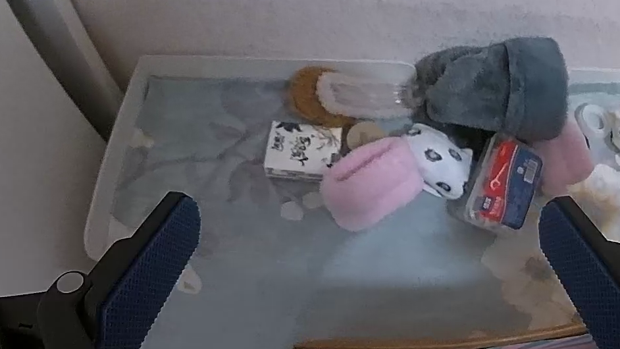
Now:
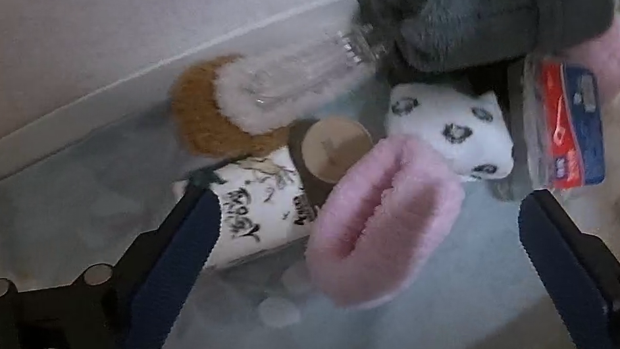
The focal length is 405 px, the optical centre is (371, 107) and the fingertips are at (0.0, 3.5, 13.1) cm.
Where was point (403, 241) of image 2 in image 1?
[370, 196]
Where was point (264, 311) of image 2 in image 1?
[284, 208]
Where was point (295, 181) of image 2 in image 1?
[337, 145]
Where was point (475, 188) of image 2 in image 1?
[437, 200]
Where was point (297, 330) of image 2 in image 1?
[296, 226]
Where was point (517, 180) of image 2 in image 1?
[461, 204]
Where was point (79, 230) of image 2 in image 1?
[200, 126]
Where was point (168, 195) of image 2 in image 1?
[266, 127]
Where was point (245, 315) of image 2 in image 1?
[273, 206]
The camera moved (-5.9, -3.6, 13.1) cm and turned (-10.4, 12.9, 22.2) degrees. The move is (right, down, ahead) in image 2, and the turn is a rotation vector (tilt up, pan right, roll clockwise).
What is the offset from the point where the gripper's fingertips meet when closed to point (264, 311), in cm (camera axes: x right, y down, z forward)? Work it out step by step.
Match in image 1: (284, 208)
Lens distortion: too large to triangulate
Estimated depth ≈ 16.5 cm
Right of the camera ≈ -4.9 cm
Down from the camera ≈ 9.4 cm
From the fingertips = (right, down, depth) - fingertips = (-4.9, 9.4, 16.5) - (0.0, 3.5, 13.1) = (-4.9, 5.9, 3.4) cm
If I closed now, would that point be between the fingertips? no
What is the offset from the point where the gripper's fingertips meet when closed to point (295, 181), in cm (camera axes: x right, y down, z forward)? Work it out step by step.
Match in image 1: (337, 145)
Lens distortion: small
Without the rotation = (337, 145) rotated by (10.4, -12.9, -22.2) degrees = (248, 101)
Parallax in y = 101 - 181 = -80 px
Pixels from centre = 101 - 107 = -6 px
Depth = (focal length · move down - pixels from centre · move ahead) / parallax = (405 · (-3.6) - (-6) · 13.1) / (-80) = (-1458 - (-78.6)) / (-80) = -1379.4 / (-80) = 17.2 cm
Right of the camera = (x - centre x) · depth / focal length = (295 - 371) · 17.2 / 405 = -3.2 cm
Down from the camera = (y - centre y) · depth / focal length = (181 - 107) · 17.2 / 405 = 3.1 cm
From the fingertips = (right, down, depth) - fingertips = (-3.2, 3.1, 17.2) - (0.0, 3.5, 13.1) = (-3.2, -0.4, 4.1) cm
If I closed now, would that point be between the fingertips? no
